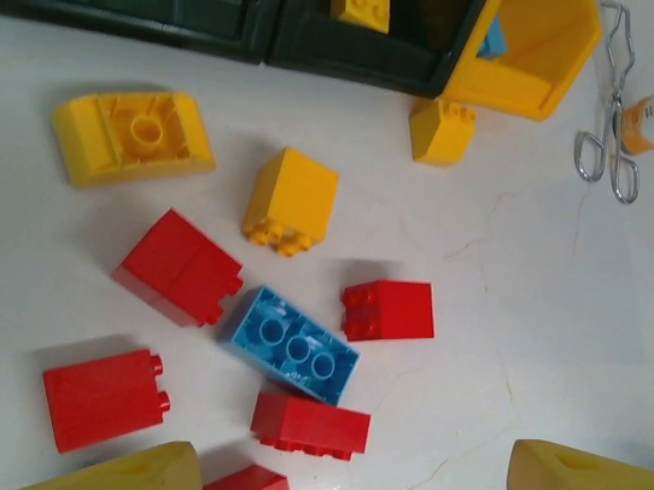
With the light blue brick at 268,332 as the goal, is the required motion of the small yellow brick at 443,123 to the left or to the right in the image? Left.
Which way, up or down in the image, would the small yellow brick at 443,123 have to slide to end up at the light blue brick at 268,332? Down.
